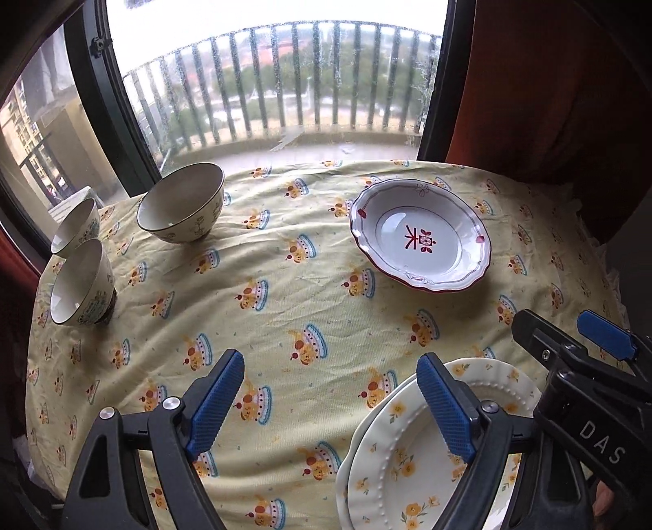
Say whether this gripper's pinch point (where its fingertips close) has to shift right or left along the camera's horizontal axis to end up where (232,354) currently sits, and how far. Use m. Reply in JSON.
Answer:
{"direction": "left", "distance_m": 0.044}

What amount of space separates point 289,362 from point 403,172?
344 millimetres

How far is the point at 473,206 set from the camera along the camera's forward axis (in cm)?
34.3

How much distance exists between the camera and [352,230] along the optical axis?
0.269m

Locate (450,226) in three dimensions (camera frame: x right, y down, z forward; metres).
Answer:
(0.167, -0.081, 0.309)

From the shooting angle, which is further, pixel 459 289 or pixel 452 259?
pixel 452 259

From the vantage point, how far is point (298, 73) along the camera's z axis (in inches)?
15.10

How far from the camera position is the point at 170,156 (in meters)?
0.506

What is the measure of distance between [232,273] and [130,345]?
0.162 metres

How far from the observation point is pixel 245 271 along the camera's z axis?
281mm

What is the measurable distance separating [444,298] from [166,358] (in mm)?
319

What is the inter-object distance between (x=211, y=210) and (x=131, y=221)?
229 mm

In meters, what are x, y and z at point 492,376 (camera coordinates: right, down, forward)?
(0.145, 0.081, 0.177)

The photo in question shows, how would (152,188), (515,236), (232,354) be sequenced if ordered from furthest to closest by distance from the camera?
(515,236) > (152,188) > (232,354)

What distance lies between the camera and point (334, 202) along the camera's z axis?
1.102 feet

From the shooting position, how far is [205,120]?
1.467 ft

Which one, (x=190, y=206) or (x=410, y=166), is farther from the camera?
(x=410, y=166)

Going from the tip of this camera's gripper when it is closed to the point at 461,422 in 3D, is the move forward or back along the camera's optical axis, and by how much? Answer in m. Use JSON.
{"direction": "back", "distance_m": 0.064}

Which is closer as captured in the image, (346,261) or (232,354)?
(232,354)

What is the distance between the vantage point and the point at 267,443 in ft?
0.625

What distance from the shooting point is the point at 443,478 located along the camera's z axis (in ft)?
0.496

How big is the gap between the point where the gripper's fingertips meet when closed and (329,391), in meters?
0.108

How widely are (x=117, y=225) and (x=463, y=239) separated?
57.2 centimetres

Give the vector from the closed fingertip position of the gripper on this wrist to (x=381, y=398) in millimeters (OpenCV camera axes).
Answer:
(49, 71, 82)

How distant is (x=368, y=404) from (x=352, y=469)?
69 mm

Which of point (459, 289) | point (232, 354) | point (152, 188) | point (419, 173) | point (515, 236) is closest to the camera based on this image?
point (232, 354)

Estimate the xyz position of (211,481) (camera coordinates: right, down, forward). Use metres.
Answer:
(-0.113, 0.189, 0.166)
